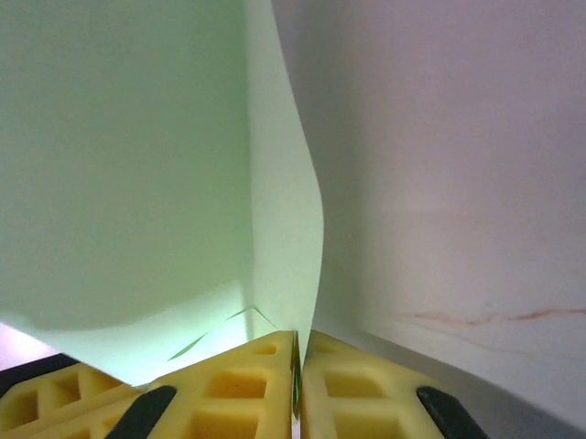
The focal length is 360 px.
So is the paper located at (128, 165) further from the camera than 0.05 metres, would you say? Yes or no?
Yes.

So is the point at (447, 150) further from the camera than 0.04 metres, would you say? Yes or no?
Yes.

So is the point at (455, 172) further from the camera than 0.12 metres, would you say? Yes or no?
No.

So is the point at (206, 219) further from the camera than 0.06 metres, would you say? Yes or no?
Yes.

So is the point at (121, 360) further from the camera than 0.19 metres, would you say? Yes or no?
No.

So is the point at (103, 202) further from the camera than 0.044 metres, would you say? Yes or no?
Yes.

